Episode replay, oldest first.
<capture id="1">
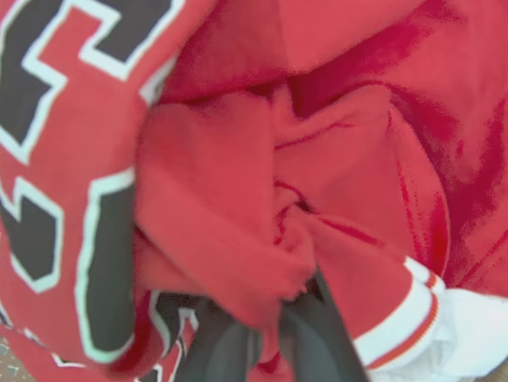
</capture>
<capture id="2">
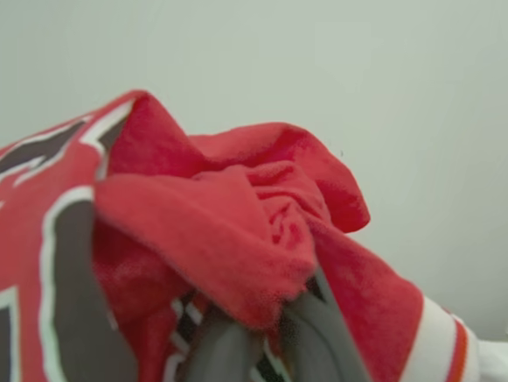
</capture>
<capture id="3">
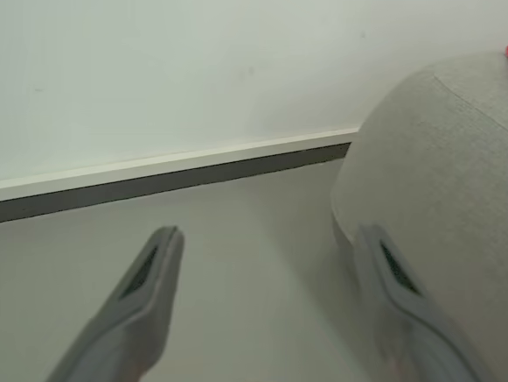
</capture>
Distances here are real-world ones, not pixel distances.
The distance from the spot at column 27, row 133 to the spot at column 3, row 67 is 3.6 inches.
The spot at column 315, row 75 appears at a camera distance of 26.9 inches.
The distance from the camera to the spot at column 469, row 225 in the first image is 7.5 inches.
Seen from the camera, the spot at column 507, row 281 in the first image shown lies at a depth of 7.4 inches.
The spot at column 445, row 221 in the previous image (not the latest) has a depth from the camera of 32.7 inches.
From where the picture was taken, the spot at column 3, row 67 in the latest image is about 17.8 inches away.
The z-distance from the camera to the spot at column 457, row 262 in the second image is 34.5 inches.
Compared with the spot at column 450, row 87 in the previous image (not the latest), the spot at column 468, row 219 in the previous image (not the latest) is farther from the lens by 4.5 inches.
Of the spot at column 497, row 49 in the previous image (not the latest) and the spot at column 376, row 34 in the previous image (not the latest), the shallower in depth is the spot at column 376, row 34 in the previous image (not the latest).
